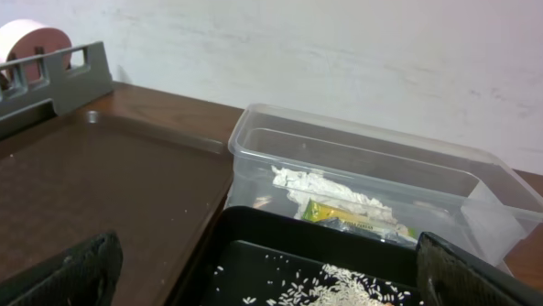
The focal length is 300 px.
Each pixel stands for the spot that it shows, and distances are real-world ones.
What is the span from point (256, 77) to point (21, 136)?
0.39m

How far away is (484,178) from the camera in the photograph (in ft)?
1.24

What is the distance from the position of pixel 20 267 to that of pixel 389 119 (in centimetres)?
58.2

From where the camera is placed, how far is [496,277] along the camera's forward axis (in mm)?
67

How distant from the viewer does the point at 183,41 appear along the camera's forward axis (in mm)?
576

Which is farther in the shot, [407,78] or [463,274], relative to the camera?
[407,78]

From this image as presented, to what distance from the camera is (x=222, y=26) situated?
0.55 metres

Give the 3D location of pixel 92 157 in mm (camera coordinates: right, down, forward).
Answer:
(-243, 6, 395)

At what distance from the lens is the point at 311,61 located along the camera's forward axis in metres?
0.56

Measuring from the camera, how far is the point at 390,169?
42.9cm

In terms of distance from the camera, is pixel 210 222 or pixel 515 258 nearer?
pixel 210 222

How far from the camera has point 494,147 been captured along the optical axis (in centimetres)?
57.8

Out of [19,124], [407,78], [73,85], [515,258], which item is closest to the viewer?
[515,258]

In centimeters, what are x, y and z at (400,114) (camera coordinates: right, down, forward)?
(24.9, -7.5, 57.7)

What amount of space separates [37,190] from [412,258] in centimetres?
41.0

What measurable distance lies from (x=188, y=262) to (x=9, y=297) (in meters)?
0.22

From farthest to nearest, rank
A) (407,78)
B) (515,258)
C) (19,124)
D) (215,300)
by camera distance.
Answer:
(407,78) → (19,124) → (515,258) → (215,300)

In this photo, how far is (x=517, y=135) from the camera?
22.08 inches

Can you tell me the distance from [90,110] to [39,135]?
109mm

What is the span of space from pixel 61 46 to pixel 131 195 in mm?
325

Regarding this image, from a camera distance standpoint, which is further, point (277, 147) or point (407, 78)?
point (407, 78)

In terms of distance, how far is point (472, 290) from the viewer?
0.220 feet

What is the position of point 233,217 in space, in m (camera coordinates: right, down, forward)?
(-0.040, 0.066, 0.304)
